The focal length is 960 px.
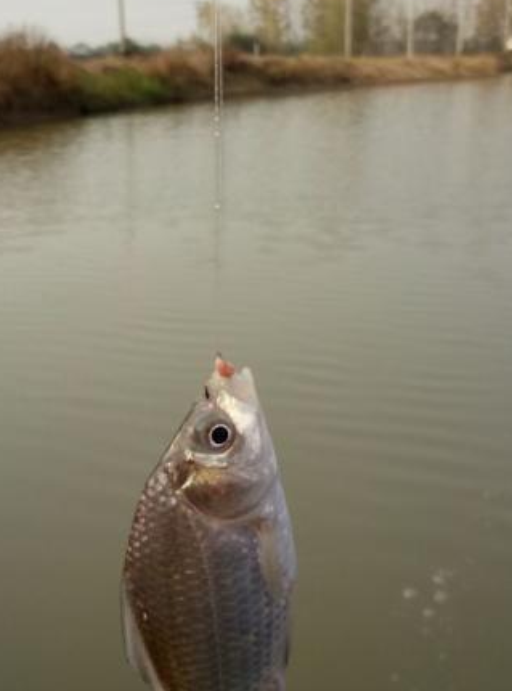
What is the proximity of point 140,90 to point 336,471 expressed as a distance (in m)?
37.2

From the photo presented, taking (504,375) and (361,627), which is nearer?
(361,627)

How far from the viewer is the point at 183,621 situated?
1.65 m

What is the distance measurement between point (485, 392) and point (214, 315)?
2802mm

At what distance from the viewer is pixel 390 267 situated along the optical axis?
1019 centimetres

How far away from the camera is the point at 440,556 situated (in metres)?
4.50

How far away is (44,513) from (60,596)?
32.9 inches

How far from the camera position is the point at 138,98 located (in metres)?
40.2

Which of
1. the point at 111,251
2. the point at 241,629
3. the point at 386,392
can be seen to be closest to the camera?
the point at 241,629

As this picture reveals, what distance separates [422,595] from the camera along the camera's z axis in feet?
13.8

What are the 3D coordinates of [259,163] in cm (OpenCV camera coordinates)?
(5, -364, 1941)

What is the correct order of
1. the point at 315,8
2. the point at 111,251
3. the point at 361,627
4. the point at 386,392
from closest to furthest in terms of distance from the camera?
the point at 361,627 < the point at 386,392 < the point at 111,251 < the point at 315,8

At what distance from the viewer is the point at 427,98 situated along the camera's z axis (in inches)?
1539

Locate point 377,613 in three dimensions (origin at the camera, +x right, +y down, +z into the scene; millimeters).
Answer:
(529, 1158, 4113)

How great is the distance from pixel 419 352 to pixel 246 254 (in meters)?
4.12

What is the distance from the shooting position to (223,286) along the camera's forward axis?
9.62m

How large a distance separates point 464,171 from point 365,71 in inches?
1573

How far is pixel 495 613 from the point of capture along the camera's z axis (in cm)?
408

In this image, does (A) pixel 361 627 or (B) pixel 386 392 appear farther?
(B) pixel 386 392

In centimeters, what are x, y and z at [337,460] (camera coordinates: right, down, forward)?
(47, 66, 552)

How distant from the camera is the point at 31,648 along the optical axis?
3918 millimetres

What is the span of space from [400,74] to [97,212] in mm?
45066

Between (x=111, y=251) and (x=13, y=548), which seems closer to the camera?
(x=13, y=548)
